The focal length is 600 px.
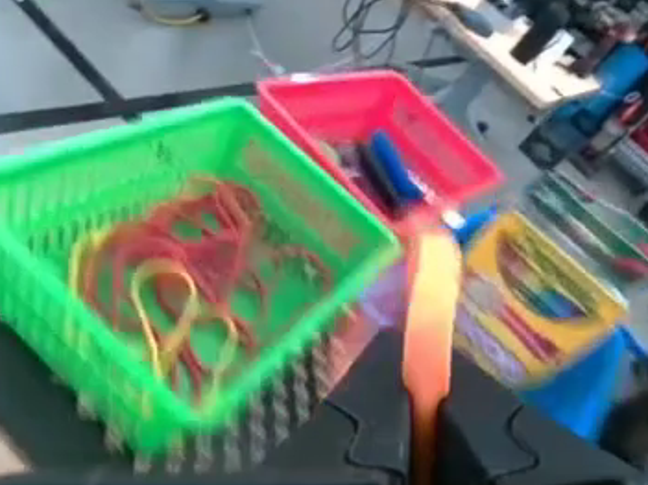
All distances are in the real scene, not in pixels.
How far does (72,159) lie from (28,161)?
0.019m

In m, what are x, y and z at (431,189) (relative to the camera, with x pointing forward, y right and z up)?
(0.415, 0.075, 0.037)

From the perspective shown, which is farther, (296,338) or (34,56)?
(34,56)

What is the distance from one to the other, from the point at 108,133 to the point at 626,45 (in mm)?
3701

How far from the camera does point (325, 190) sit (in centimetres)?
29.8

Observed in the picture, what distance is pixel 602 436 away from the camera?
0.554 meters

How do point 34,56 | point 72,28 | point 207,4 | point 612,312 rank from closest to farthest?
point 612,312
point 34,56
point 72,28
point 207,4

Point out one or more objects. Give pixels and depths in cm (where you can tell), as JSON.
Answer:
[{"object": "thin reddish-orange rubber band", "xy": [421, 316]}, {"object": "green basket", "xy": [174, 279], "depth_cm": 26.5}]

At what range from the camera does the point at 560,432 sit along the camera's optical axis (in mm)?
65

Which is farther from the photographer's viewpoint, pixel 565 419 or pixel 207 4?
pixel 207 4

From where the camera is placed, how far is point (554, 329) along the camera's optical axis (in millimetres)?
285

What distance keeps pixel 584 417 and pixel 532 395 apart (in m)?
0.047

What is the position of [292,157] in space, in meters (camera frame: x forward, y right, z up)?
(0.301, -0.015, 0.042)

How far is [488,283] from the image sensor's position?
0.294 m

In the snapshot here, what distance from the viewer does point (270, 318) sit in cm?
28.3

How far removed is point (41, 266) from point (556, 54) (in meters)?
1.956

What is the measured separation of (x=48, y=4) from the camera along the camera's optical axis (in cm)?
213.8

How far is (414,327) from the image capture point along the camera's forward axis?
8.5cm
